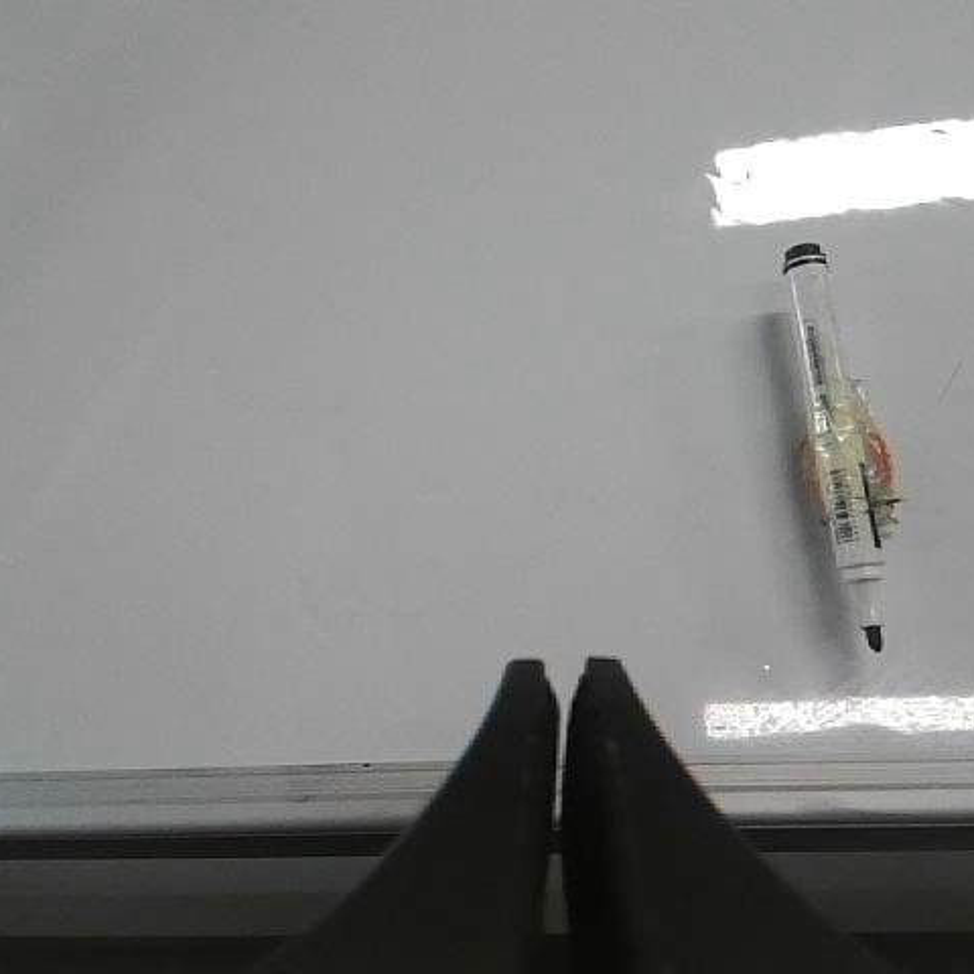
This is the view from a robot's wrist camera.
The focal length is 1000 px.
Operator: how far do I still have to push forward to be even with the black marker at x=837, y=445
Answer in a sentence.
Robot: For the fingertips to be even with the black marker at x=837, y=445, the arm must advance 20.3 cm.
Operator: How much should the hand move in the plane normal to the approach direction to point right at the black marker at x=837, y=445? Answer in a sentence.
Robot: In the gripper frame, pointing the fingers straight at the black marker at x=837, y=445 calls for a shift of 9.1 cm to the right and 4.1 cm down.
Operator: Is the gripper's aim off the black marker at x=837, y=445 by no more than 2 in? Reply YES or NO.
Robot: NO
